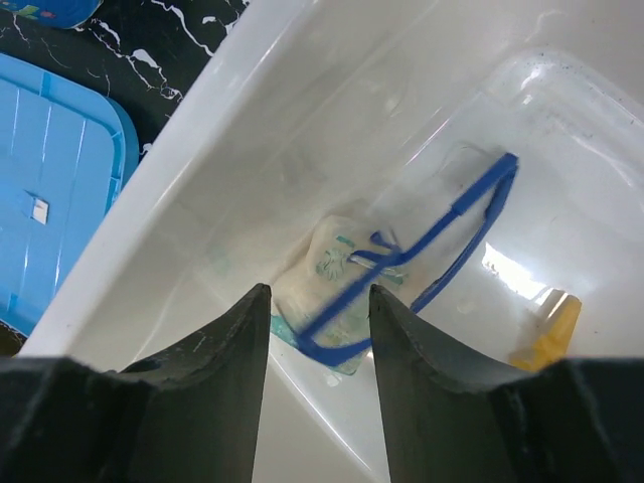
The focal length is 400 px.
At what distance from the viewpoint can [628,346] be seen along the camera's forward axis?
0.744 ft

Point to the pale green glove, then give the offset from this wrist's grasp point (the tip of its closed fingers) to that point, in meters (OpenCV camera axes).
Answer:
[331, 267], offset (0.005, -0.007, 0.079)

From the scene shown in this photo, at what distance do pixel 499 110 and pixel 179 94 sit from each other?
0.23 m

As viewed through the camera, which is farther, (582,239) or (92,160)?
(92,160)

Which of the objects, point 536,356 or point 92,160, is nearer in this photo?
point 536,356

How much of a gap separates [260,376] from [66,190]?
0.32 m

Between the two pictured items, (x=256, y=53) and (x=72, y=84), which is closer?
(x=256, y=53)

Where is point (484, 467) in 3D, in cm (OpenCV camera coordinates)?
(2.2, 3.1, 5.4)

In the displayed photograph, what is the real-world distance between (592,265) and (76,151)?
0.40 m

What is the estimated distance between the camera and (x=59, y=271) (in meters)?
0.36

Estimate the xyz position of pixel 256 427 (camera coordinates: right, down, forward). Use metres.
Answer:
(-0.022, 0.056, 0.121)

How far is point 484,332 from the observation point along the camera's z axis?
250mm

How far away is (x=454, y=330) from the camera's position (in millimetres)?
256

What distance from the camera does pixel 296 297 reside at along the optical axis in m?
0.23

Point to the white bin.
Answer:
(252, 121)

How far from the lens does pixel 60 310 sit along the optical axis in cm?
12.3

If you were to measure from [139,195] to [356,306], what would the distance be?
0.15 metres

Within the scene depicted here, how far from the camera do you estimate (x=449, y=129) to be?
239mm

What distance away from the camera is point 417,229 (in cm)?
25.3
